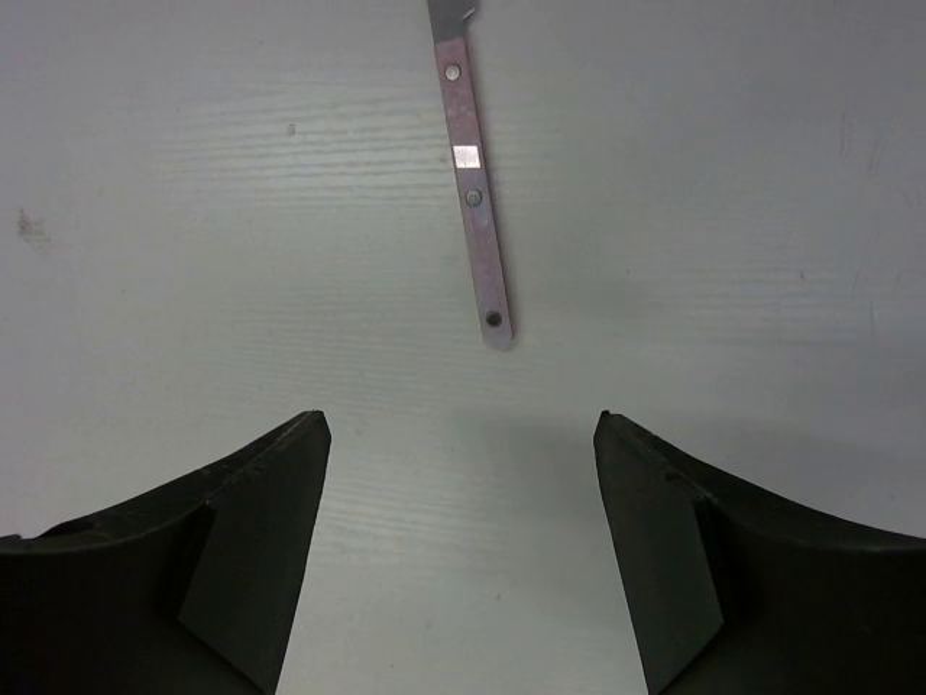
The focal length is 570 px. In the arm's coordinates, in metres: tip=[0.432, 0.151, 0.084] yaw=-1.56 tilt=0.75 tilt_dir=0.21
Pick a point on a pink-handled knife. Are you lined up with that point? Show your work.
Pink-handled knife: at (475, 201)
Going straight down, the gripper lands at: (498, 373)
Error right in the picture ≈ -0.007 m
Error up in the picture ≈ 0.066 m
Picture right, in the arm's axes = (cos(yaw), sin(yaw)) = (cos(-1.56), sin(-1.56)) = (0.011, -1.000)
Picture up, in the arm's axes = (-sin(yaw), cos(yaw)) = (1.000, 0.011)
Move = error right × picture right + error up × picture up = -0.007 × (0.011, -1.000) + 0.066 × (1.000, 0.011) = (0.066, 0.008) m
Target = tip + move = (0.432, 0.151) + (0.066, 0.008) = (0.498, 0.159) m
Length of the move = √(0.066² + 0.008²) = 0.066 m
Lined up (within 0.02 m)? 0.066 ≥ 0.02, so no
